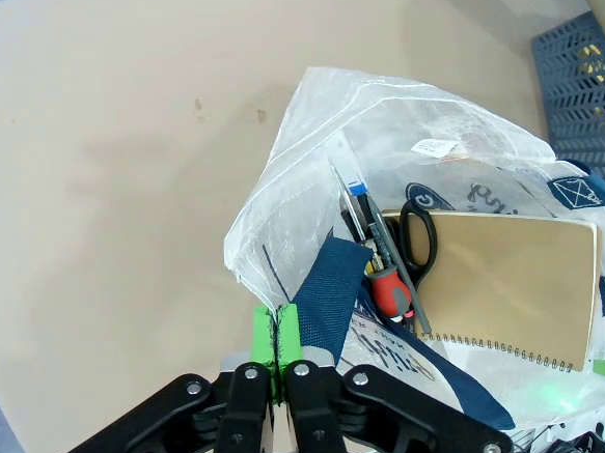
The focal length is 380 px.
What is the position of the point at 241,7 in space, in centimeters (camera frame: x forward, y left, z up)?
(31.4, 5.7, 20.9)

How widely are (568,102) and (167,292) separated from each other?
0.488 m

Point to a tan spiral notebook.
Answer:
(513,277)

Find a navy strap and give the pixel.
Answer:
(326, 299)

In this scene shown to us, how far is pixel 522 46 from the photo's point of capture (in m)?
0.381

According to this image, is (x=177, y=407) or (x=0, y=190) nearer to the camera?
(x=177, y=407)

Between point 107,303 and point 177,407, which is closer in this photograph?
point 177,407

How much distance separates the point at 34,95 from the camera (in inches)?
11.13

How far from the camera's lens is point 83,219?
0.311 metres

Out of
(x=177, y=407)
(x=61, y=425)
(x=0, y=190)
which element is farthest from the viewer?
(x=61, y=425)

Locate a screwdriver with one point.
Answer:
[388, 288]

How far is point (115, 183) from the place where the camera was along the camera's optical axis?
1.028 feet

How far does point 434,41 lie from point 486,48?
0.074 meters

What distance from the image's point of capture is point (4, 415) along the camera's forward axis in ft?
1.016

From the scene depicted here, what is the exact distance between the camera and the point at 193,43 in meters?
0.310

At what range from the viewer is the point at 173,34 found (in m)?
0.305

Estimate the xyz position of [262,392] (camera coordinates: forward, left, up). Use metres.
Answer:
(0.094, 0.011, -0.045)

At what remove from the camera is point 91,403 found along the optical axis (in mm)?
333

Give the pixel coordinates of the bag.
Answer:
[378,121]

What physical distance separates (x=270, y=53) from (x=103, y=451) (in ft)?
1.100

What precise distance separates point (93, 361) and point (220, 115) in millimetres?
277
